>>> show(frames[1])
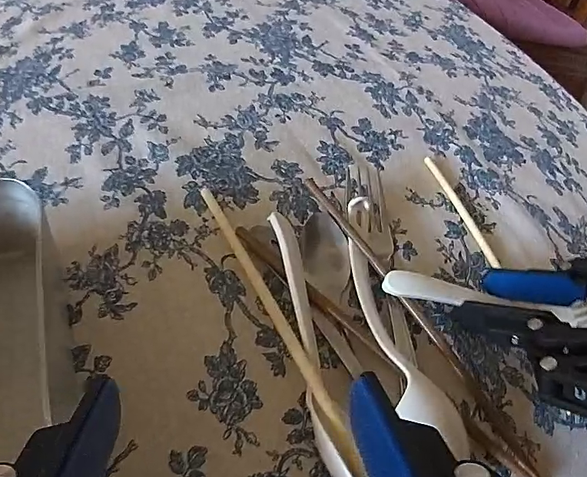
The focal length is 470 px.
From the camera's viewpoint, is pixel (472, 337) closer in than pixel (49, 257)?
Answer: no
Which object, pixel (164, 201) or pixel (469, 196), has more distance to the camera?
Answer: pixel (469, 196)
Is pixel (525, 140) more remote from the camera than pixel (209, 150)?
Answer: yes
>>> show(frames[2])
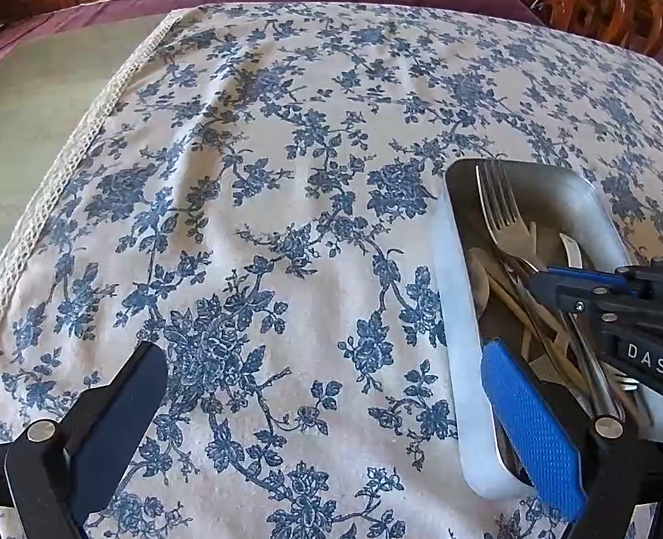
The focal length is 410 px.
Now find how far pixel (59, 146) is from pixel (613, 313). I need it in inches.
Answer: 18.8 in
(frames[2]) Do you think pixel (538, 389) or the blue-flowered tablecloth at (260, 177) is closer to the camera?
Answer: pixel (538, 389)
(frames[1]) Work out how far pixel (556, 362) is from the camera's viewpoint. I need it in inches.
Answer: 6.6 in
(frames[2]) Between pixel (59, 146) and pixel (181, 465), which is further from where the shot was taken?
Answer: pixel (59, 146)
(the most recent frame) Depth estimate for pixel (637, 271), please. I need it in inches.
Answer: 6.8 in
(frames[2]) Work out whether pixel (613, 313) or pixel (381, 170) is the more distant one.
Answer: pixel (381, 170)
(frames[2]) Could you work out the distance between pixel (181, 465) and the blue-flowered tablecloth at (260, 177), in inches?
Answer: 8.8 in
